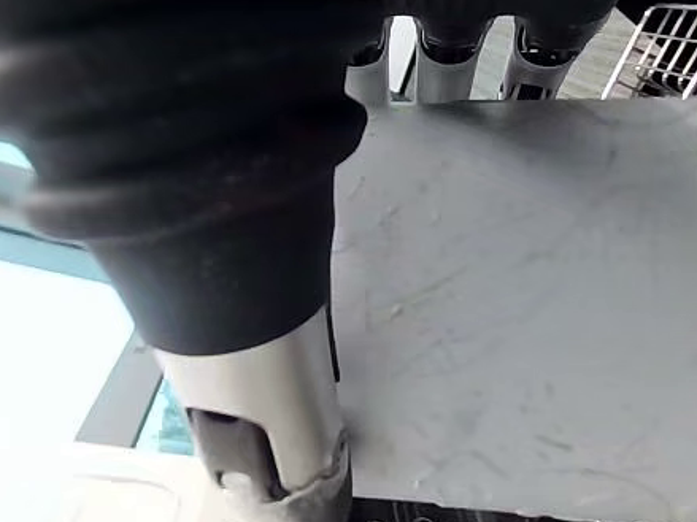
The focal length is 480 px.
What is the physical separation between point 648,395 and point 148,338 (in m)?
0.082

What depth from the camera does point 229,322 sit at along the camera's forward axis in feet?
0.182

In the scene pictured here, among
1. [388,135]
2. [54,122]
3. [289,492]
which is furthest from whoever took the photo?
[388,135]

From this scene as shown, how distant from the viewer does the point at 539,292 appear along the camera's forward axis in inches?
3.39

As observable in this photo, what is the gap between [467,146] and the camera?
0.093m

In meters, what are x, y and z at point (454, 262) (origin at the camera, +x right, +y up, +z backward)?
(0.020, 0.000, -0.089)

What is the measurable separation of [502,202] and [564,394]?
36mm

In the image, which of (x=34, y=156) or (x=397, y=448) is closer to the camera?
(x=34, y=156)

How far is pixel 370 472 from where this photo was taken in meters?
0.088

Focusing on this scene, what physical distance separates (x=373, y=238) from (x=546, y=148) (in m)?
0.036

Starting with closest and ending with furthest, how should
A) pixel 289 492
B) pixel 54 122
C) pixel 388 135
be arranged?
pixel 54 122
pixel 289 492
pixel 388 135

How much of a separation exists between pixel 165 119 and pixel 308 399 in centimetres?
3.9

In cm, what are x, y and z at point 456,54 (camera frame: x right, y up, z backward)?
(2.4, 4.5, -10.7)

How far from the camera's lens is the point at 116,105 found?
0.139 feet

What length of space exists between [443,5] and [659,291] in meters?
0.060

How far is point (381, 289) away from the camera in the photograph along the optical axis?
0.090 metres

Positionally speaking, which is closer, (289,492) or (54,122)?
(54,122)

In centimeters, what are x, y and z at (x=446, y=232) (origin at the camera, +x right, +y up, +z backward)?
(1.8, 0.5, -9.0)

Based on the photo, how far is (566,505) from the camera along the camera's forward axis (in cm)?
8.5

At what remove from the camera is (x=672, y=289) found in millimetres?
84

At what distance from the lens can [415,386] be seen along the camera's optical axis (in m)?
0.087

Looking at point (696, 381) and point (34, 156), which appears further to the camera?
point (696, 381)
